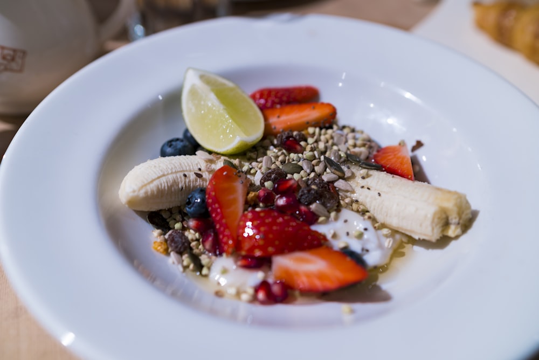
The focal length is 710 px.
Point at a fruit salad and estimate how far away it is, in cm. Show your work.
Position in the image: (286, 198)
Opposite edges: (122, 185), (469, 214)
Apparent span = √((469 - 122)² + (214 - 185)²) = 348 px
Physical span ≈ 14.3 cm
Depth = focal length · physical span / apparent span = 710 · 14.3 / 348 = 29.2 cm
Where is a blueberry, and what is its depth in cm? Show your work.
Position in the image: (177, 147)
Opposite edges: (161, 148), (194, 147)
Apparent span = √((194 - 161)² + (148 - 147)²) = 33 px
Physical span ≈ 1.5 cm
Depth = focal length · physical span / apparent span = 710 · 1.5 / 33 = 32.3 cm
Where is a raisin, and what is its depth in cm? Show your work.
Position in the image: (318, 194)
Opposite edges: (299, 189), (338, 199)
Apparent span = √((338 - 299)² + (199 - 189)²) = 40 px
Physical span ≈ 1.6 cm
Depth = focal length · physical span / apparent span = 710 · 1.6 / 40 = 28.4 cm
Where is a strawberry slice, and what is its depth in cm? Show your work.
Position in the image: (317, 270)
Opposite edges: (271, 268), (368, 273)
Apparent span = √((368 - 271)² + (273 - 268)²) = 97 px
Physical span ≈ 3.7 cm
Depth = focal length · physical span / apparent span = 710 · 3.7 / 97 = 27.1 cm
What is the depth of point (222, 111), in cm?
31.9
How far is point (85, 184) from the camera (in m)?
0.283
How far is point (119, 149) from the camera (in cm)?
31.1
